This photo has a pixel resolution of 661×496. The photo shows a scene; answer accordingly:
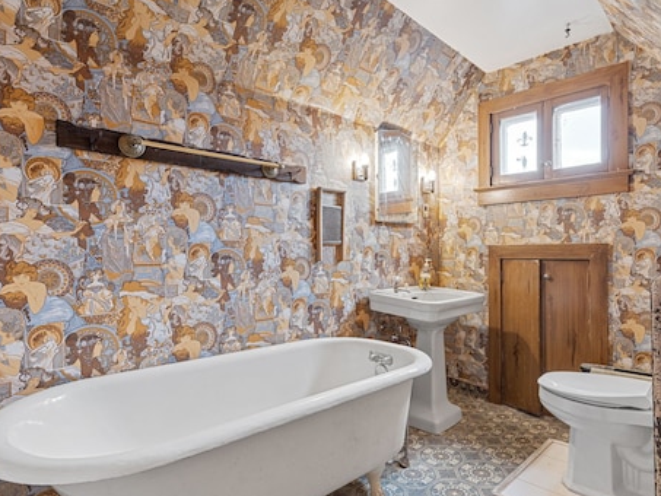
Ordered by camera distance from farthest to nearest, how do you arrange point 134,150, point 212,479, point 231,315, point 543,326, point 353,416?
point 543,326, point 231,315, point 134,150, point 353,416, point 212,479

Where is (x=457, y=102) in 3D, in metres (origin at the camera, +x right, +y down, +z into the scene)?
(1.05, -1.18, 3.37)

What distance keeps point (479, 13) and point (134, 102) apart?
1.97 metres

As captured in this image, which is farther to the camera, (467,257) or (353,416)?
(467,257)

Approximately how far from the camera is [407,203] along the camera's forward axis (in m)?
3.41

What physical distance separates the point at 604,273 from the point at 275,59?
246cm

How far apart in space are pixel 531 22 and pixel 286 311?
234 cm

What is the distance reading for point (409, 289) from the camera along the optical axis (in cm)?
326

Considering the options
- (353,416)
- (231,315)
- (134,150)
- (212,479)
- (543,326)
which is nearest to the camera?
(212,479)

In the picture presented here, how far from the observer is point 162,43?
214 centimetres

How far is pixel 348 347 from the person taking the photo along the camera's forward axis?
2.52m

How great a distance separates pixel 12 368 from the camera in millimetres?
1801

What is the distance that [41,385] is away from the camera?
6.14 ft

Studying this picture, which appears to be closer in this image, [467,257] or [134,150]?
[134,150]

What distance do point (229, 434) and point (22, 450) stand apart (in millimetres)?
581

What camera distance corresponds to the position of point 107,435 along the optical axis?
6.04 feet

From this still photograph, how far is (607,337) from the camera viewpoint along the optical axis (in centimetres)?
261

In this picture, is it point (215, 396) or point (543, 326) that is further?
point (543, 326)

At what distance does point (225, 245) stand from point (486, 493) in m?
1.87

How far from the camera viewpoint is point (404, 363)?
2.18 metres

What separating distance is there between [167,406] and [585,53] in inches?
129

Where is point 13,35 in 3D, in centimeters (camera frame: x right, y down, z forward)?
(-126, -85, 181)

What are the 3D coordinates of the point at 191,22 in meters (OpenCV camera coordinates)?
(-0.67, -1.10, 2.15)
